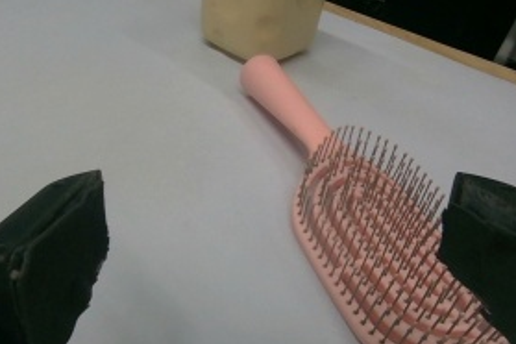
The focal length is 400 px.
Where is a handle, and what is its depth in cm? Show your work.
Position in the image: (267, 84)
Endpoints: (272, 114), (297, 89)
Size in pixels = √((297 - 272)² + (114 - 89)²) = 35 px
True size ≈ 2.2 cm
Distance from the camera = focal length · true size / size in pixels = 400 · 2.2 / 35 = 25.1 cm
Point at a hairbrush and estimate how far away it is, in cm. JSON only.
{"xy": [367, 202], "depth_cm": 19.7}
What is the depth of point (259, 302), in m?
0.166
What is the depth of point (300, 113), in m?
0.240
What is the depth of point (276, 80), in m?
0.264
